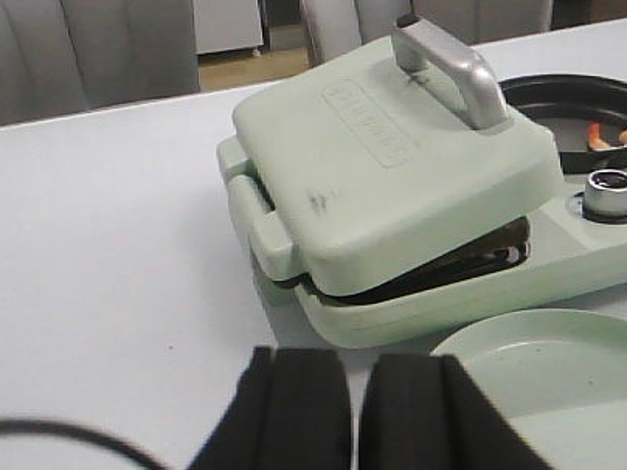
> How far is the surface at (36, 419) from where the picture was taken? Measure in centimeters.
47.4 cm.
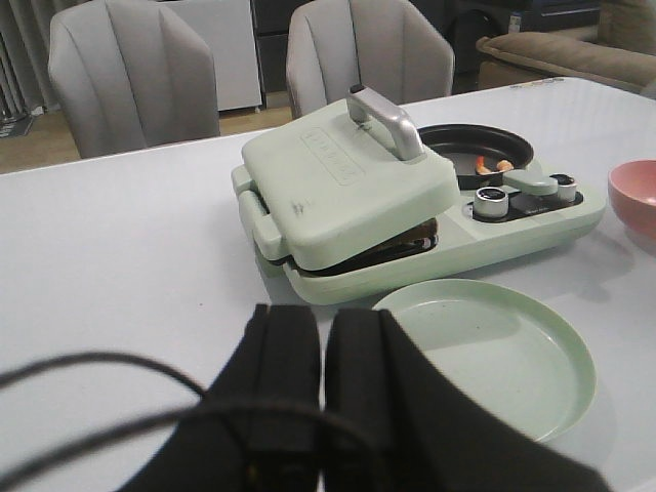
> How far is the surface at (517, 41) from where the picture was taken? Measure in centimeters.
183.4 cm.
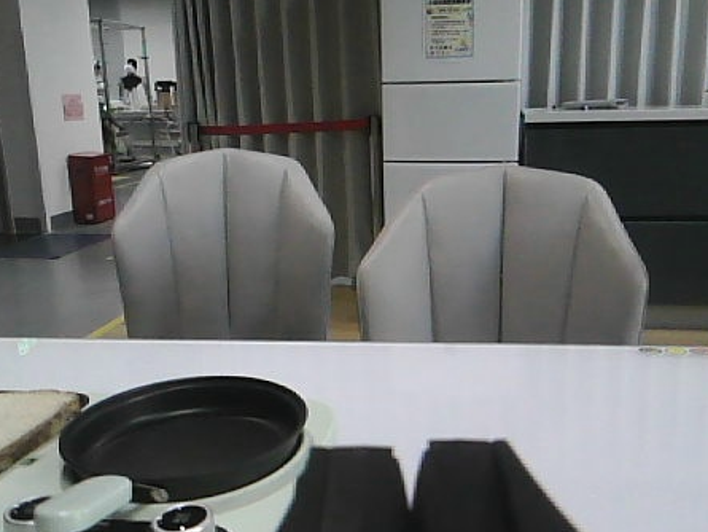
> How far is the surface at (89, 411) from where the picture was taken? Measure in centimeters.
56.9 cm.
